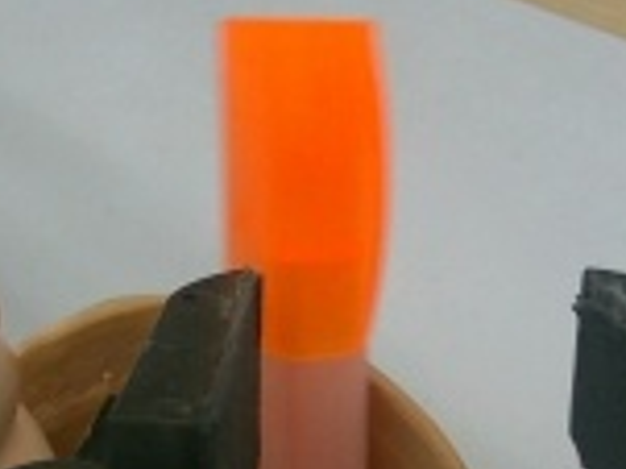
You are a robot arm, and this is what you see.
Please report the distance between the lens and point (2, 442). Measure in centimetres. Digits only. 9.5
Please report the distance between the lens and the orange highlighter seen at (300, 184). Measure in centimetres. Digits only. 9.1
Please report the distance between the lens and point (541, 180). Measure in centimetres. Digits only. 30.3
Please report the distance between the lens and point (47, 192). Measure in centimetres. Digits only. 29.9
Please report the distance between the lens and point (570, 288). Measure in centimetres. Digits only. 25.9
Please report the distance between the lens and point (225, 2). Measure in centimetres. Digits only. 41.8
